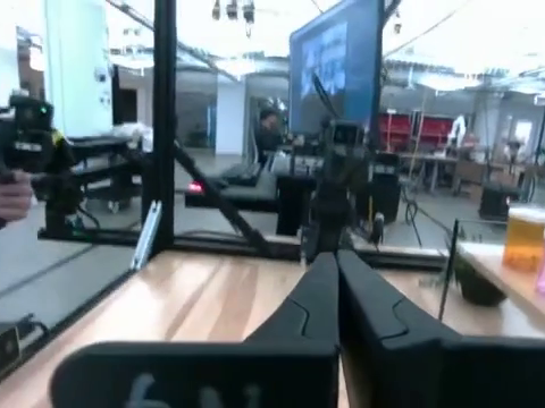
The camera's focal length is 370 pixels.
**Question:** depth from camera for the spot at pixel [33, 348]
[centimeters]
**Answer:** 45.5cm

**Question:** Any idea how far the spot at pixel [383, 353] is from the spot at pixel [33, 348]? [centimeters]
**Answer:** 52.0cm

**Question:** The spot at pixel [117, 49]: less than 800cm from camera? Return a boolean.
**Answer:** true

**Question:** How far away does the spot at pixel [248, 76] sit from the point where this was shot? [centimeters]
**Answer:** 488.7cm

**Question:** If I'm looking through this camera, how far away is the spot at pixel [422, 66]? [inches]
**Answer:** 193.2in

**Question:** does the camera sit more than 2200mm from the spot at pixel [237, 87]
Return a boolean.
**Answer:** true

